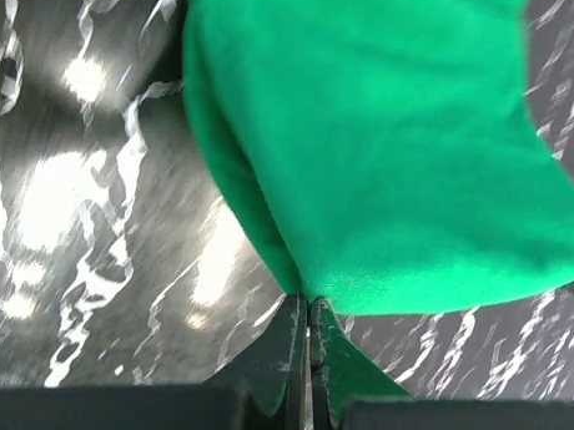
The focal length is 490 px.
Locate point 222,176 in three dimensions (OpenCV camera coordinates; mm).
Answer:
(-28, -17, 215)

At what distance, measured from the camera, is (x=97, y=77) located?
8.16 inches

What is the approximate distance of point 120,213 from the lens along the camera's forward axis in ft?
0.765

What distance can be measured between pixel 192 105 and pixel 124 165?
0.139 feet

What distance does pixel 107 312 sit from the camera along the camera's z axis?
24.8 cm

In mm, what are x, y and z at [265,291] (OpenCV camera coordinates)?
(-13, 47, 297)

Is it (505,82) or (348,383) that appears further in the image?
(505,82)

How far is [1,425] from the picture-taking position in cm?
3.3

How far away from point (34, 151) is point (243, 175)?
0.280ft

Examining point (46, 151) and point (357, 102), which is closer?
point (46, 151)

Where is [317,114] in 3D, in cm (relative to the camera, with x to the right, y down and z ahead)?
(1.5, -4.7, 23.1)

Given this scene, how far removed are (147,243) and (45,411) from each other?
0.218 meters

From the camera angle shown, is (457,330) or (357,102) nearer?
(357,102)

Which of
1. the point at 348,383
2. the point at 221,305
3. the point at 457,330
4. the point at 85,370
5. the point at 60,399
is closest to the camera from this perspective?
the point at 60,399

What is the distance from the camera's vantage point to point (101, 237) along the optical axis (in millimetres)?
233

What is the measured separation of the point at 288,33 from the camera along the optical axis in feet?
0.753

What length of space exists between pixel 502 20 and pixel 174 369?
0.295 m

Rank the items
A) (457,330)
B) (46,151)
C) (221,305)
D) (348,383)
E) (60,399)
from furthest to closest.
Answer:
(457,330) > (221,305) > (46,151) > (348,383) > (60,399)

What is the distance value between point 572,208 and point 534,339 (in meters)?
0.346

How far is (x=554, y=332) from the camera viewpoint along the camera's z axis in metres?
0.555

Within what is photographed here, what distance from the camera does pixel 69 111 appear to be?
0.206 m

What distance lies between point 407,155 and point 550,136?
219 mm

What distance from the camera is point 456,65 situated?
284mm
